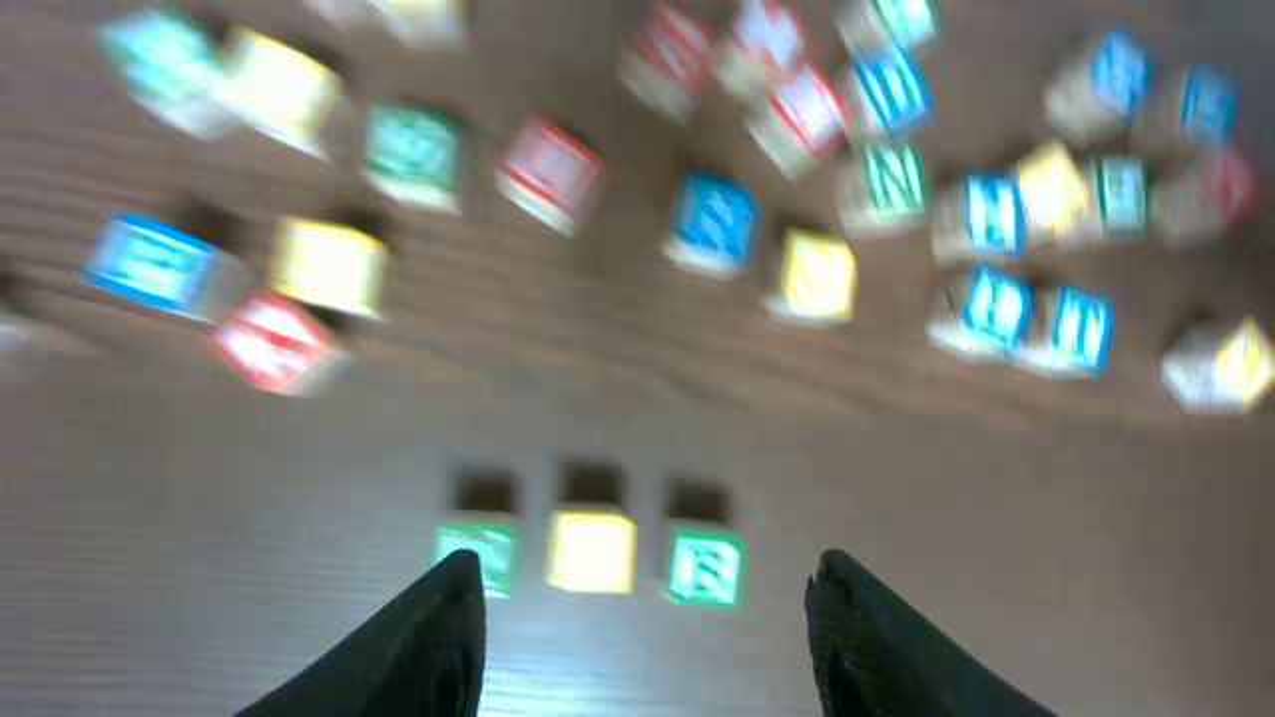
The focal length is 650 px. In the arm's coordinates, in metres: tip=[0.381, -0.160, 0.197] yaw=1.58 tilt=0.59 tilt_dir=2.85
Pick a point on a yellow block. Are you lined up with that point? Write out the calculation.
Yellow block: pixel (590, 536)
Where the gripper would land: (553, 477)
Error right in the picture ~ 0.013 m
Error up in the picture ~ -0.021 m
Picture right, in the arm's axes = (cos(yaw), sin(yaw)) = (cos(1.58), sin(1.58)) = (-0.009, 1.000)
Picture up, in the arm's axes = (-sin(yaw), cos(yaw)) = (-1.000, -0.009)
Move = error right * picture right + error up * picture up = 0.013 * (-0.009, 1.000) + (-0.021) * (-1.000, -0.009) = (0.021, 0.013) m
New position = tip + move = (0.381, -0.160) + (0.021, 0.013) = (0.402, -0.147) m
Length of the move = sqrt(0.021**2 + 0.013**2) = 0.025 m
Lined up (within 0.02 m)? 0.025 >= 0.02, so no
